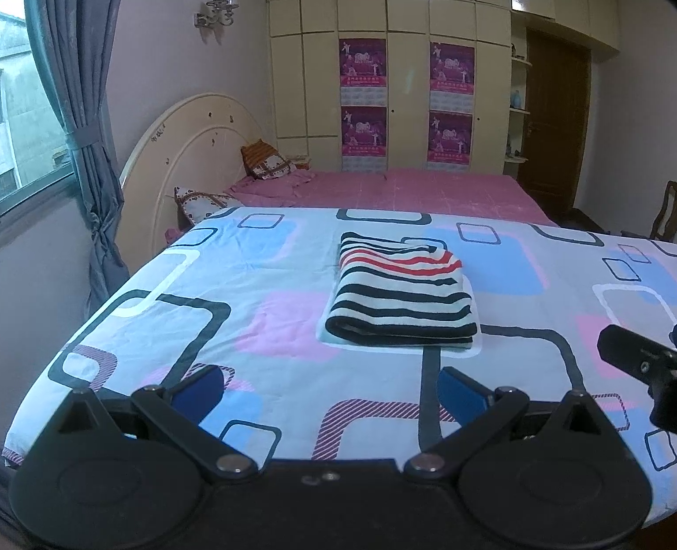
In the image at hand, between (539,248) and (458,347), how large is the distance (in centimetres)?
45.2

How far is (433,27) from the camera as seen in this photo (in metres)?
2.014

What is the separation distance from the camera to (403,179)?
1.977 meters

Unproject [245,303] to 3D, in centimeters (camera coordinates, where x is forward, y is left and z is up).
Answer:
(51.9, 15.2, -4.6)

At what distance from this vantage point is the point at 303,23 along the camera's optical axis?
6.876ft

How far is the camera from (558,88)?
7.837 feet

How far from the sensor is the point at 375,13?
2007 millimetres

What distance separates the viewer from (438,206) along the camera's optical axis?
1565 mm

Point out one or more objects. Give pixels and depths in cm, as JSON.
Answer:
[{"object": "striped garment", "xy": [401, 295], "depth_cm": 46.8}, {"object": "curtain", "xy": [88, 124], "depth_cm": 71.5}, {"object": "bed", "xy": [118, 336], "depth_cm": 42.8}]

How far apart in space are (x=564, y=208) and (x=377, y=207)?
9.384 ft

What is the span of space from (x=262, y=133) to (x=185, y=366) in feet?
7.279

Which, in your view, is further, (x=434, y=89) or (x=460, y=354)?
(x=434, y=89)

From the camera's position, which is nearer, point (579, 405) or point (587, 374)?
point (579, 405)

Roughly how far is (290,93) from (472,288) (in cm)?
254.1

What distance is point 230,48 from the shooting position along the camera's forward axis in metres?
1.652

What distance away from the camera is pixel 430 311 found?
446mm

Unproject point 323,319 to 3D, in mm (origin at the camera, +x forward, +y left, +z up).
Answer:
(488, 22, -66)

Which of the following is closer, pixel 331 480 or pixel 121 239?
pixel 331 480
